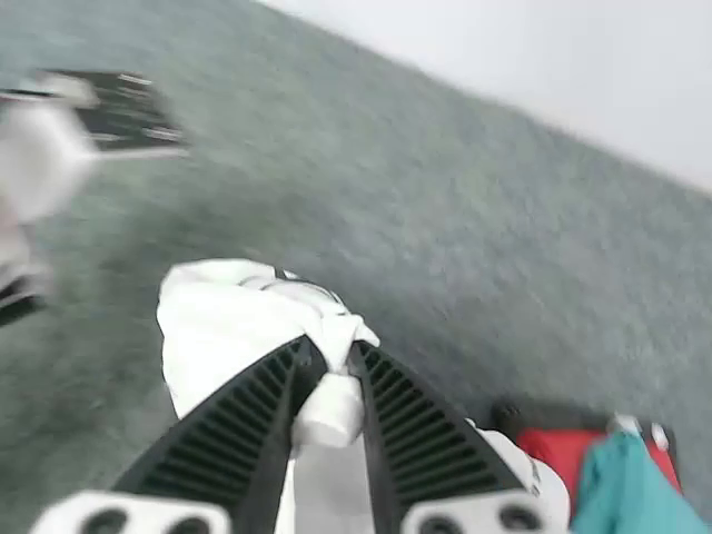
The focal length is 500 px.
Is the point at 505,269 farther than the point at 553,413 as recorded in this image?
Yes

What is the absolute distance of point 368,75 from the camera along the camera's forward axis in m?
0.439

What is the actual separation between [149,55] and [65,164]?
269 mm

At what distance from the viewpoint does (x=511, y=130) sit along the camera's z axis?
45.7 centimetres

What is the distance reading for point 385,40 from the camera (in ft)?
1.458

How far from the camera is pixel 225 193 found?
365 millimetres

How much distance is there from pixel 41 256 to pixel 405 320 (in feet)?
0.793

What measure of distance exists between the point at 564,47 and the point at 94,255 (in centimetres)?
38.4

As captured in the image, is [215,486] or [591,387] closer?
[215,486]

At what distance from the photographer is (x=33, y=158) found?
17.2cm

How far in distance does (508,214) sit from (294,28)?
245mm

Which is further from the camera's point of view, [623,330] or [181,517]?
[623,330]

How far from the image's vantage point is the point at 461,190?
41.8 centimetres

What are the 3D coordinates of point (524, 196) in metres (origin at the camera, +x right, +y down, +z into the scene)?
(0.136, -0.061, 0.432)

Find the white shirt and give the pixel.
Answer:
[224,323]

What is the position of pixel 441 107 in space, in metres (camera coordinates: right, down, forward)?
(0.066, -0.142, 0.446)

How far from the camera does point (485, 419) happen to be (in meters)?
0.347

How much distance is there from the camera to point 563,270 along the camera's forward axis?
1.353ft
